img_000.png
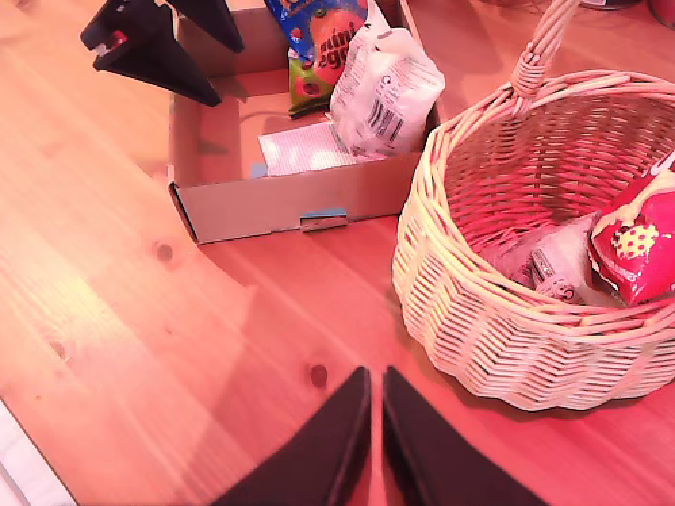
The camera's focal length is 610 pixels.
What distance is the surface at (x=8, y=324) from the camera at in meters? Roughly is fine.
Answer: 0.43 m
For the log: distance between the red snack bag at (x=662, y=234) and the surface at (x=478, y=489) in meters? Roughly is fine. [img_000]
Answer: 0.24 m
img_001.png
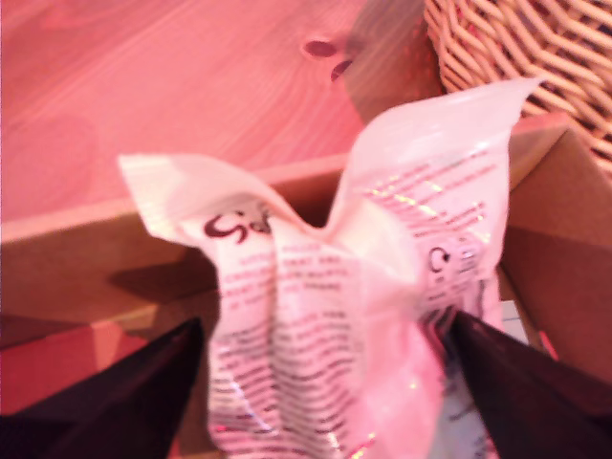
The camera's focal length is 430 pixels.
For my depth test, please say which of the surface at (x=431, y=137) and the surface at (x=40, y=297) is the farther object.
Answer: The surface at (x=40, y=297)
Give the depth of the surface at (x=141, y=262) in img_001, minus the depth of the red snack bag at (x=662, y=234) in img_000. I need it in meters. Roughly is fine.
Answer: -0.15 m
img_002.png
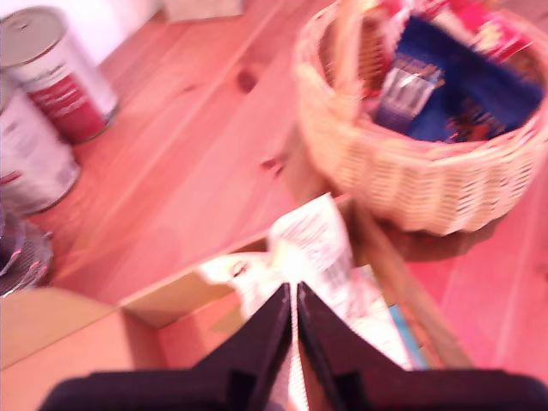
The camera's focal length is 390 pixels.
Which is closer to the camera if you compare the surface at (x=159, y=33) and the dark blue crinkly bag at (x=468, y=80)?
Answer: The dark blue crinkly bag at (x=468, y=80)
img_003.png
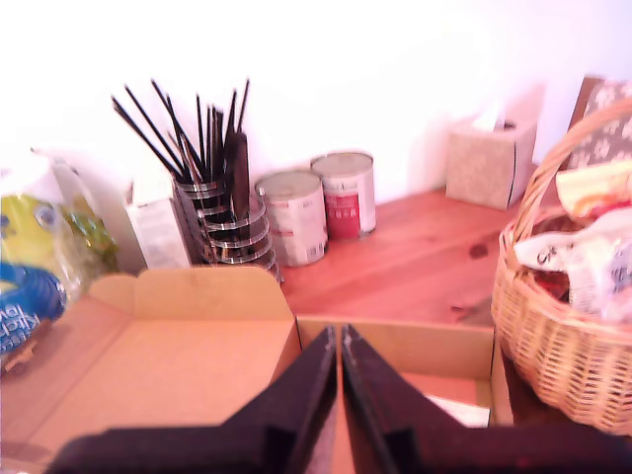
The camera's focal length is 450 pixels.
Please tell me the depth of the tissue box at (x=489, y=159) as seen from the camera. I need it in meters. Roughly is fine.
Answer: 0.73 m
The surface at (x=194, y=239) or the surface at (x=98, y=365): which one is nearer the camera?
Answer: The surface at (x=98, y=365)
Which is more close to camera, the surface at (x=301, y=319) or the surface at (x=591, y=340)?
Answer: The surface at (x=591, y=340)
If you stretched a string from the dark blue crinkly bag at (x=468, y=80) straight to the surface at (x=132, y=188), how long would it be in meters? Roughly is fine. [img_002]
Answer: 0.34 m
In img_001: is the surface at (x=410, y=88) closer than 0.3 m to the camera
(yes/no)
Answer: Yes
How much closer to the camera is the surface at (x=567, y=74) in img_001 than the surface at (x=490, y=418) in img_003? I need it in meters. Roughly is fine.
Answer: 0.26 m
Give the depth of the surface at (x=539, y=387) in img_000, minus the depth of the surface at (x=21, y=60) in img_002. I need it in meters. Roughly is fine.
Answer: -0.08 m
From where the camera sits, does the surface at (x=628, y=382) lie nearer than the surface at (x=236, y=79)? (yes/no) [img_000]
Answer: Yes
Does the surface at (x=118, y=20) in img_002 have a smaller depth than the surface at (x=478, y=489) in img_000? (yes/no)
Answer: No
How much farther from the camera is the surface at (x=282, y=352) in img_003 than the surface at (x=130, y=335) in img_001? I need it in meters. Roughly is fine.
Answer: 0.27 m
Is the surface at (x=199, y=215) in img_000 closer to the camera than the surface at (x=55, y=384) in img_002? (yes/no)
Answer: No
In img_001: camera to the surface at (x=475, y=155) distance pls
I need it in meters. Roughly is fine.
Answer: 0.10 m
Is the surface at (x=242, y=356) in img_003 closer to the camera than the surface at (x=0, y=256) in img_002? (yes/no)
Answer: No
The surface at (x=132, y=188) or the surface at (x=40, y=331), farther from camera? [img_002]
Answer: The surface at (x=132, y=188)
